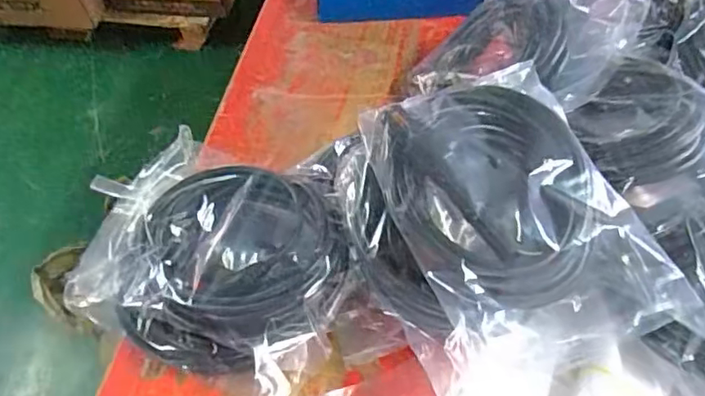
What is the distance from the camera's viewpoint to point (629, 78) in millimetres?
731

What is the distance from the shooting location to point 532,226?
23.17 inches

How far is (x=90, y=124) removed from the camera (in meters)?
1.964

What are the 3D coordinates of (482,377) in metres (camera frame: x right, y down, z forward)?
(0.159, 0.218, 0.692)

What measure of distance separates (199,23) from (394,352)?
1.626 m

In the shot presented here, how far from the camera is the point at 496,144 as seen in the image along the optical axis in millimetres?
661

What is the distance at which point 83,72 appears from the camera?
2.067 m

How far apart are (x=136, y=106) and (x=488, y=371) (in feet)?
5.622

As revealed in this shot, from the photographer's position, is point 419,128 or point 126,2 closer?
point 419,128

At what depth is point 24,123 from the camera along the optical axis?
6.554 ft

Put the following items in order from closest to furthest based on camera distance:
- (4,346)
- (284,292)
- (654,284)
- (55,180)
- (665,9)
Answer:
(654,284) < (284,292) < (665,9) < (4,346) < (55,180)

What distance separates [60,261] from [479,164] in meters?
0.879

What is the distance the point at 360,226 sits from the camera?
2.222 feet

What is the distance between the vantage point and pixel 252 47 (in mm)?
1027

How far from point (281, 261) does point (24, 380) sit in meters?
1.145

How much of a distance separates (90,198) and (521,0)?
151.1cm

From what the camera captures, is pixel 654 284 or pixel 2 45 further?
pixel 2 45

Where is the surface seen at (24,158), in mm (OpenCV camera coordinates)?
(-1072, -129, 1942)

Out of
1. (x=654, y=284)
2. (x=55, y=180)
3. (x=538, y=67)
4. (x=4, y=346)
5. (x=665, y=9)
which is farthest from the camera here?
(x=55, y=180)

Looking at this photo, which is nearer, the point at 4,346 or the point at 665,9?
the point at 665,9

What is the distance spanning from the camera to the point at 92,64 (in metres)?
2.081

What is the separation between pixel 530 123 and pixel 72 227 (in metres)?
1.555

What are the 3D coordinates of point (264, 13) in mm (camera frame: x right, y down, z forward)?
(-164, -347, 1098)
